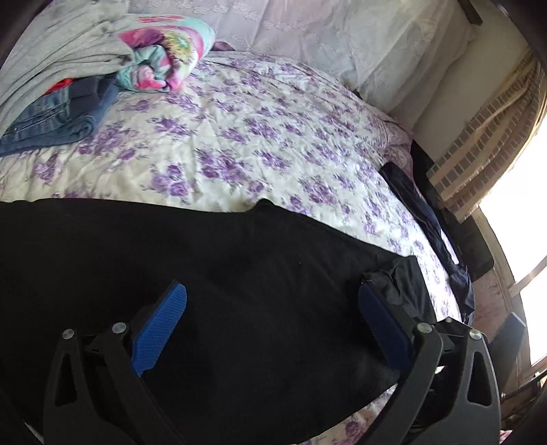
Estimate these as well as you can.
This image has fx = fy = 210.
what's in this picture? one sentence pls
A gripper with blue-padded fingers is over a black garment spread on a floral bed, with folded clothes or cloths stacked at the upper left.
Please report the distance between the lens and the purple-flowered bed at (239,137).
12.3 inches.
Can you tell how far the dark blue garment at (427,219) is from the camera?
20.3 inches.
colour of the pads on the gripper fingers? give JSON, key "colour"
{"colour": "blue"}
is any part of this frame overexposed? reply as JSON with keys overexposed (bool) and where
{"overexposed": true, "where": "right edge"}
